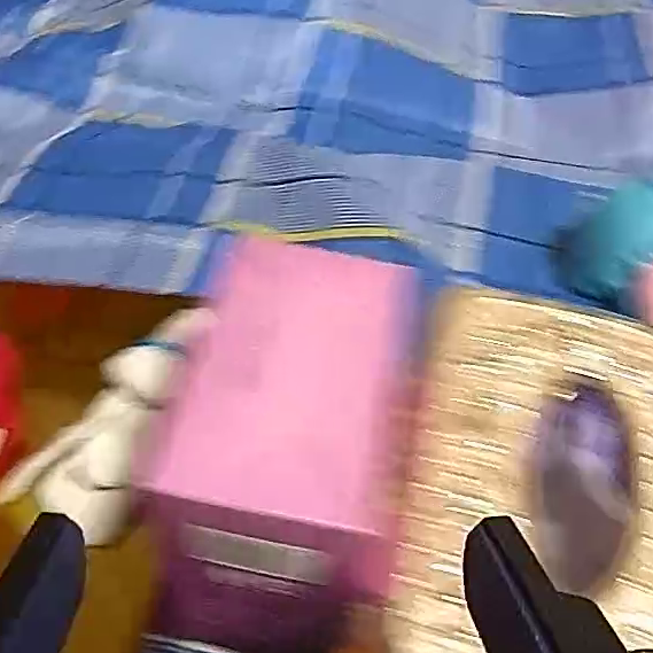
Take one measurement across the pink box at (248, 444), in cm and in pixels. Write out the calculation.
Physical size ≈ 6.1 cm
Opposite edges: (161, 437), (397, 456)
Apparent size = √((397 - 161)² + (456 - 437)²) = 237 px
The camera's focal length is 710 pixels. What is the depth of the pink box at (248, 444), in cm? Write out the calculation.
Distance from the camera = focal length · physical size / apparent size = 710 · 6.1 / 237 = 18.3 cm
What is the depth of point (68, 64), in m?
0.619
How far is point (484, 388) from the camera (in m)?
0.220
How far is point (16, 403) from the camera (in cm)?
35.9
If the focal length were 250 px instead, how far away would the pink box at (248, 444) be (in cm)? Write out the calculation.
Distance from the camera = focal length · physical size / apparent size = 250 · 6.1 / 237 = 6.4 cm
